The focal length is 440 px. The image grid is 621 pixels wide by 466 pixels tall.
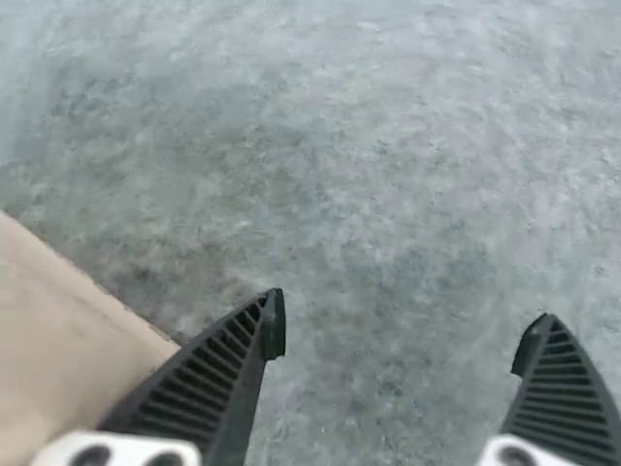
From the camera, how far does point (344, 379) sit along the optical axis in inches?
6.65

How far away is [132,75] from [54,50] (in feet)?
0.133

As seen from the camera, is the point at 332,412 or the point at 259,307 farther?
the point at 332,412

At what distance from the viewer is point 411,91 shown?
218 millimetres

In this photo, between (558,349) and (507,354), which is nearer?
(558,349)

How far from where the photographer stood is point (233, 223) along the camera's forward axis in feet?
0.615

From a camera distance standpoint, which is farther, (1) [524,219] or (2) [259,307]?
(1) [524,219]

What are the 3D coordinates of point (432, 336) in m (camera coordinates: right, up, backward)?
(0.050, -0.043, -0.177)

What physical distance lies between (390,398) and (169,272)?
10.0cm

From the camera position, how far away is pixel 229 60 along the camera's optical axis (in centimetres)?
21.8

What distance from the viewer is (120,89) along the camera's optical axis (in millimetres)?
208

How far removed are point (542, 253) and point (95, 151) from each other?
200mm

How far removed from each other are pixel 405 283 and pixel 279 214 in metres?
0.060

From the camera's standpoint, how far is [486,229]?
0.194 metres

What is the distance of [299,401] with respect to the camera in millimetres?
165

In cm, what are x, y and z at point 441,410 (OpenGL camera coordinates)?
(5.1, -6.8, -16.8)

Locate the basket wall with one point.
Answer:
[58, 321]

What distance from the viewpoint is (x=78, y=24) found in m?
0.220
